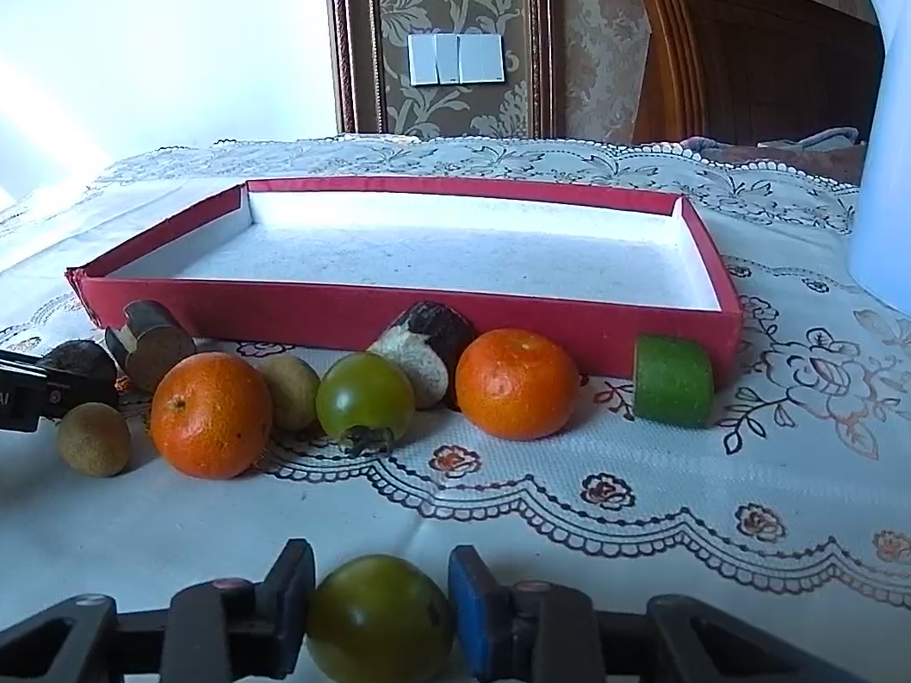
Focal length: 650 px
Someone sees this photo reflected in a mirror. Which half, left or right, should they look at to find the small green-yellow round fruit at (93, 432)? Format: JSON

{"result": "right"}

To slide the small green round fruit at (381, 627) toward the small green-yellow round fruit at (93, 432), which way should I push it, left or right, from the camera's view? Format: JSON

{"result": "left"}

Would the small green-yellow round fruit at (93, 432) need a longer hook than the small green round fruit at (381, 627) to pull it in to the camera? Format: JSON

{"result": "yes"}

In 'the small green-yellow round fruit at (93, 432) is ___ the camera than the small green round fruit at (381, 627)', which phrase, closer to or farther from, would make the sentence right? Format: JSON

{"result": "farther from"}

